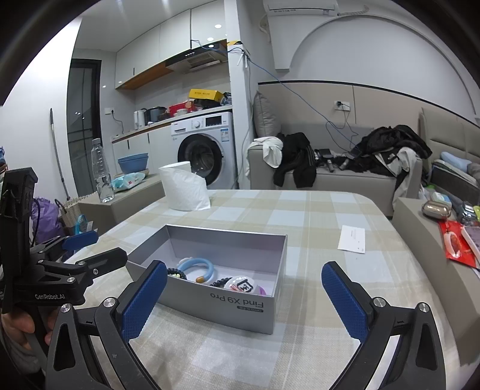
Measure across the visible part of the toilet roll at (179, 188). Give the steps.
Real span ≈ 12.4 cm
Edge pixels: (164, 191), (206, 183)
Apparent span = √((206 - 164)² + (191 - 183)²) = 43 px
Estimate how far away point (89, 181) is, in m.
1.670
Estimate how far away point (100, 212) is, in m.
0.484
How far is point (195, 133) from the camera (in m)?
1.450
